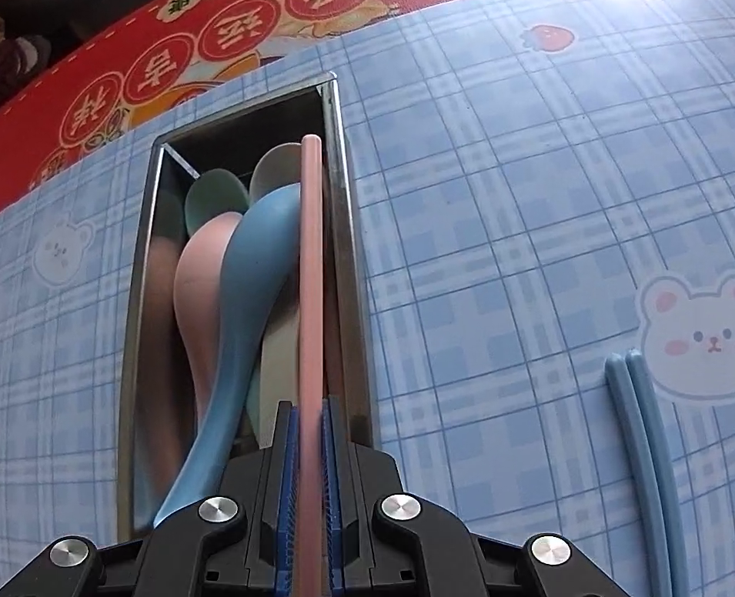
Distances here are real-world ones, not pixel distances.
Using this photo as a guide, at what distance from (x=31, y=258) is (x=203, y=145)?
6.96 inches

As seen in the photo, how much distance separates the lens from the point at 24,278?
0.270m

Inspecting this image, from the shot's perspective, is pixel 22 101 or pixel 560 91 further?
pixel 22 101

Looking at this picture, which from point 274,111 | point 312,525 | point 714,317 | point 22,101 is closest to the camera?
point 312,525

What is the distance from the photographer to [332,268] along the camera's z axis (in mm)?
156

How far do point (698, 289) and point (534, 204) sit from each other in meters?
0.077

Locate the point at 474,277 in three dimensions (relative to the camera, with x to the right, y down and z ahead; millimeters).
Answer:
(42, -8, 183)

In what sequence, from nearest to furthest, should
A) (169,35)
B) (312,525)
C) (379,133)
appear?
(312,525) → (379,133) → (169,35)

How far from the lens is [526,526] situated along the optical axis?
0.143 m

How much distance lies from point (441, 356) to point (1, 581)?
11.41 inches

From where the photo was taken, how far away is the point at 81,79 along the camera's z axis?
0.357 m

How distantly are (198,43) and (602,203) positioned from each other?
0.300m

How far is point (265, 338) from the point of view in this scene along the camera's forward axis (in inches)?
6.57

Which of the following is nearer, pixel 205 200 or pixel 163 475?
pixel 163 475

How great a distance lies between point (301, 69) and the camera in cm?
25.7

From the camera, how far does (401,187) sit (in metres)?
0.207

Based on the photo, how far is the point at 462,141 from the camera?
0.679ft

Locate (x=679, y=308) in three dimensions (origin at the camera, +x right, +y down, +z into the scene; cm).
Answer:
(12.0, 0.3, 15.4)

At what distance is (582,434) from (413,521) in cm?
10.1

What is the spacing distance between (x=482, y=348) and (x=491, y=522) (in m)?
0.063

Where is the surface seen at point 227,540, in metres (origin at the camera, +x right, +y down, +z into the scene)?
(-0.023, 0.041, 0.070)

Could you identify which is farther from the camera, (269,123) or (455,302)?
(269,123)

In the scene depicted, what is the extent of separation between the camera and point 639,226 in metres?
0.169
